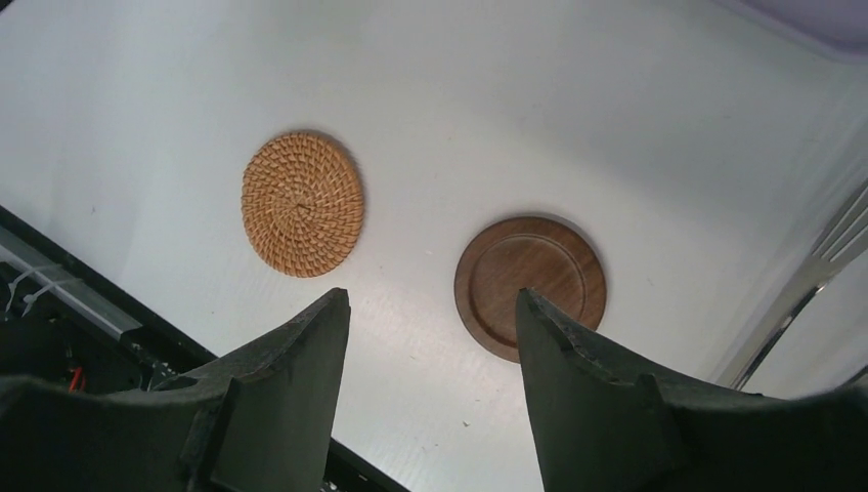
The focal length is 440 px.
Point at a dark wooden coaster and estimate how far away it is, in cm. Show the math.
Position in the image: (528, 251)
Edge pixels: (458, 312), (595, 256)
Span in the image = √((595 − 458)² + (312 − 256)²) = 148 px
Actual span ≈ 8.8 cm
Depth = focal length × actual span ÷ span in the image = 440 × 8.8 ÷ 148 = 26.2 cm
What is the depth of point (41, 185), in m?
0.39
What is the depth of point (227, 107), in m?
0.32
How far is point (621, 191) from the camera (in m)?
0.25
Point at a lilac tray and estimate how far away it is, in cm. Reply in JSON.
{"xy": [827, 23], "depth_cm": 20.8}
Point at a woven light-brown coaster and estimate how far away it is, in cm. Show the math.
Position in the image: (302, 200)
Edge pixels: (302, 132), (302, 277)
Span in the image = 277 − 132 = 145 px
Actual span ≈ 10.0 cm
Depth = focal length × actual span ÷ span in the image = 440 × 10.0 ÷ 145 = 30.3 cm
